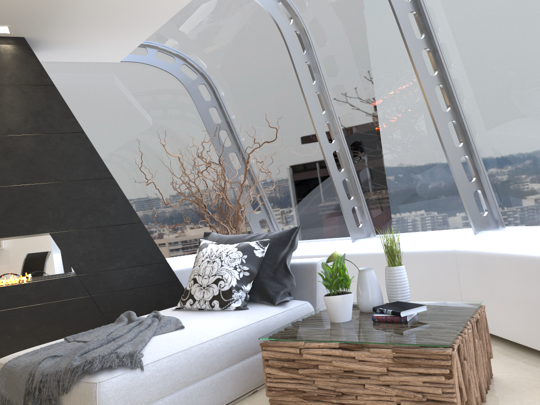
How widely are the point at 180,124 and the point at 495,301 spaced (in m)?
3.85

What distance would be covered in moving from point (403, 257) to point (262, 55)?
2551 millimetres

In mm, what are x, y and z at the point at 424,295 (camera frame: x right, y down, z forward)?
(1258, 752, 3801)

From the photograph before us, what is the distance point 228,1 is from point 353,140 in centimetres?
181

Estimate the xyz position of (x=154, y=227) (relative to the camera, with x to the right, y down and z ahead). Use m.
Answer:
(-1.31, 0.28, 5.31)

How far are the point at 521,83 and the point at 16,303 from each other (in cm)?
418

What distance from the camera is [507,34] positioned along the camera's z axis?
2951mm

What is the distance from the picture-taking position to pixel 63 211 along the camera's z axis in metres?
4.12

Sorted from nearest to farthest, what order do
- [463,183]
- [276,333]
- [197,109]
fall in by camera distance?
[276,333] < [463,183] < [197,109]

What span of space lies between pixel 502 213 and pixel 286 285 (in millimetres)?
1859

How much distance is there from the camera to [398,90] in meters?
4.03

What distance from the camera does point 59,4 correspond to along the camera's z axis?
12.0 ft

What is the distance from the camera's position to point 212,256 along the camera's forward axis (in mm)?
3399

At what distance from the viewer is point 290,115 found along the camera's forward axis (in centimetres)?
498

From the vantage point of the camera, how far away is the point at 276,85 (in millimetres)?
4974

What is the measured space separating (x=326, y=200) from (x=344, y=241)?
1.79ft

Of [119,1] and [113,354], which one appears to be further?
[119,1]

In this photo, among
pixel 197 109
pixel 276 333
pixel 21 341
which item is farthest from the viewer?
pixel 197 109

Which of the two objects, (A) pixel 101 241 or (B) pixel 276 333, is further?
(A) pixel 101 241

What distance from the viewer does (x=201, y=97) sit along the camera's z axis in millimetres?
5617

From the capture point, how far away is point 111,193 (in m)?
4.28

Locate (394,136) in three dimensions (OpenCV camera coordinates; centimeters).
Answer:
(112, -60, 422)

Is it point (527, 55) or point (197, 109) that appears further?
point (197, 109)
